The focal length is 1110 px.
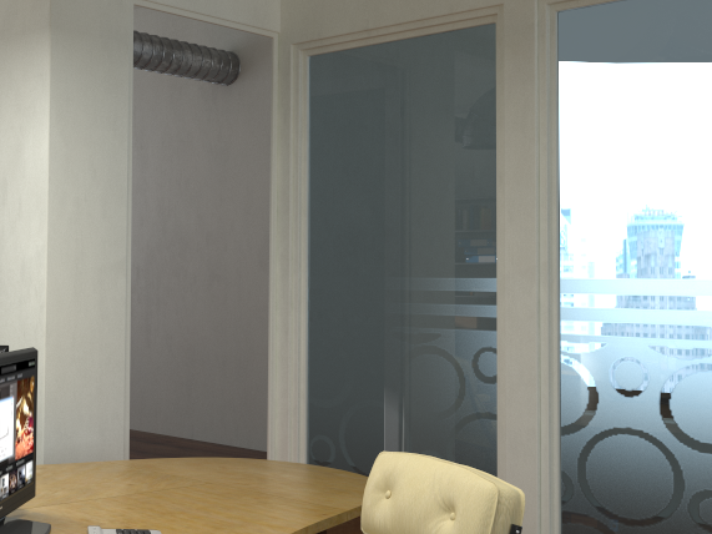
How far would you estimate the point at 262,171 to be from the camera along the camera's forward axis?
1050cm

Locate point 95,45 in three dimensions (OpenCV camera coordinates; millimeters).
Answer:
(-1280, -1124, 5475)

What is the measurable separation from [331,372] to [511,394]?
1111 mm

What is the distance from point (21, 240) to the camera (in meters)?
5.32

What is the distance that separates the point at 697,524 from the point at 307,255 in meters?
2.38

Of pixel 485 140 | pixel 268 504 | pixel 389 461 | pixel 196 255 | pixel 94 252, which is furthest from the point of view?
pixel 196 255

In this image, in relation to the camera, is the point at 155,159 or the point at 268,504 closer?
the point at 268,504

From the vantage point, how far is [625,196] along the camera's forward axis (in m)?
5.64

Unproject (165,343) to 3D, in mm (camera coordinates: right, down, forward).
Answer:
(-1876, 786, 11175)

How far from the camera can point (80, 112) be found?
5.39 m

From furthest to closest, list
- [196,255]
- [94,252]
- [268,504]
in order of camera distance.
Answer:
[196,255], [94,252], [268,504]

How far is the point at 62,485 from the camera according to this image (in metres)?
4.11

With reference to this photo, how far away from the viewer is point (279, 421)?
6644 millimetres

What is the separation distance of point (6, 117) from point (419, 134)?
2.22 meters

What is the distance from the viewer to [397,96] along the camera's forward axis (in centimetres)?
633

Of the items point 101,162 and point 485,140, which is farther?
point 485,140

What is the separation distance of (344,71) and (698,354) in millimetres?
2362

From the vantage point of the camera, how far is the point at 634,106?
18.5 ft

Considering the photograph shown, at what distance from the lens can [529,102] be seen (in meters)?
5.82

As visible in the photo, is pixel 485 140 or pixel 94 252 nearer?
pixel 94 252

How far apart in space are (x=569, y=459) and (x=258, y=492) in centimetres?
200

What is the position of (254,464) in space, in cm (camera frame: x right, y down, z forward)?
(-43, 86, 491)

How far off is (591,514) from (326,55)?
2.81 meters
